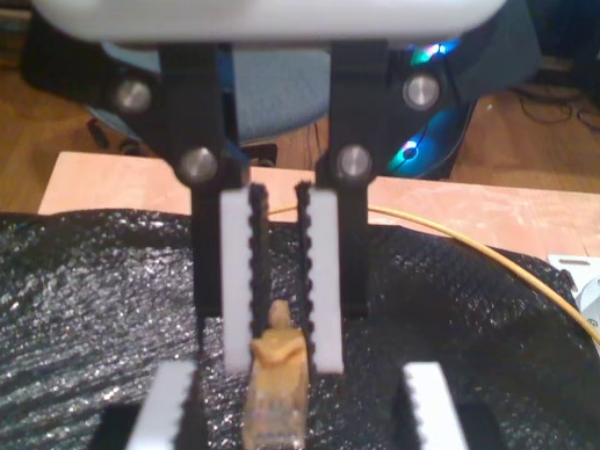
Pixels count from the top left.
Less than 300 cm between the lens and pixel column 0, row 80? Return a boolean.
True
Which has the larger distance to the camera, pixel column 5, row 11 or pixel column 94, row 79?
Pixel column 5, row 11.
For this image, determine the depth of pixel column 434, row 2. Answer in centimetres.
12.5 cm.
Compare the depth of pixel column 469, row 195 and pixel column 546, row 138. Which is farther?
Pixel column 546, row 138.
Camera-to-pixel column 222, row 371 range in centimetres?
45.4 cm.
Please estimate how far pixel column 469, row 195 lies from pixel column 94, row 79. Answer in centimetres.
64.5 cm.
